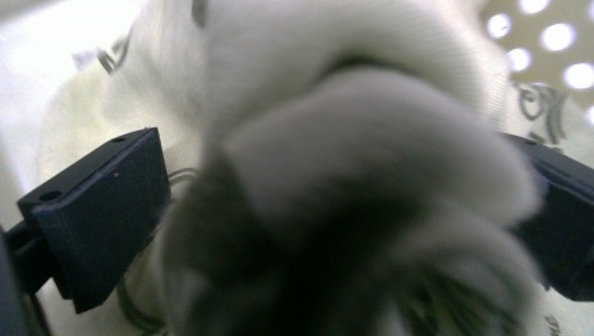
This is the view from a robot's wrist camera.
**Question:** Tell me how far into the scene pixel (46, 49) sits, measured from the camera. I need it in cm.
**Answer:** 11.7

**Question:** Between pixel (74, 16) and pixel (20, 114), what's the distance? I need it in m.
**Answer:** 0.044

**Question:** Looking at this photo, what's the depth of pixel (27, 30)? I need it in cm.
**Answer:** 11.7

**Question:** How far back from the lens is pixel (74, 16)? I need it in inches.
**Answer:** 4.7

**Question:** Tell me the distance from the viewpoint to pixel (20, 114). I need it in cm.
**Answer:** 11.4

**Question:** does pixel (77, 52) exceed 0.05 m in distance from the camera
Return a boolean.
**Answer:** True

